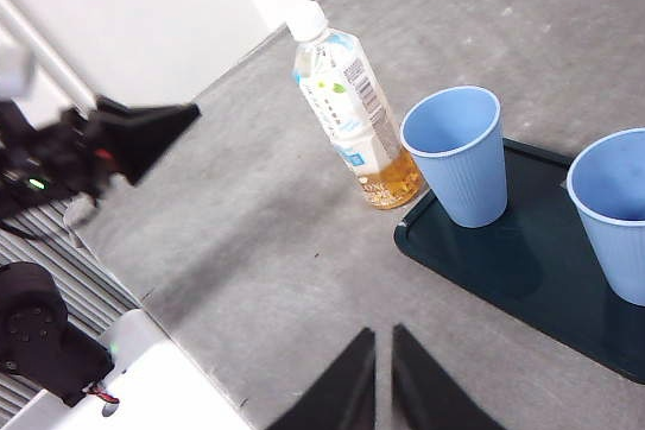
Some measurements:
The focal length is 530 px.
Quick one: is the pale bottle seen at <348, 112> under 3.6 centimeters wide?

No.

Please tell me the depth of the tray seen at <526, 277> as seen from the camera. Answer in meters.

0.435 meters.

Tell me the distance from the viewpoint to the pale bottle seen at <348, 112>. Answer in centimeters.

47.9 centimeters.

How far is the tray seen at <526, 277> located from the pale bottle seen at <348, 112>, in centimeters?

21.0 centimeters.

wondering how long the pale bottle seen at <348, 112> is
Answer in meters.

0.209 meters.

